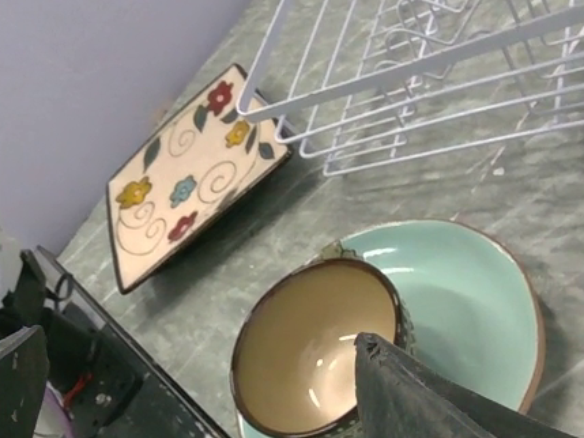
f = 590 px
- Which side of the image is free of the pale green round plate at pixel (459,278), left or right?
- Left
- Is it true that the part of the pale green round plate at pixel (459,278) is anywhere but the left half of the image?
- Yes
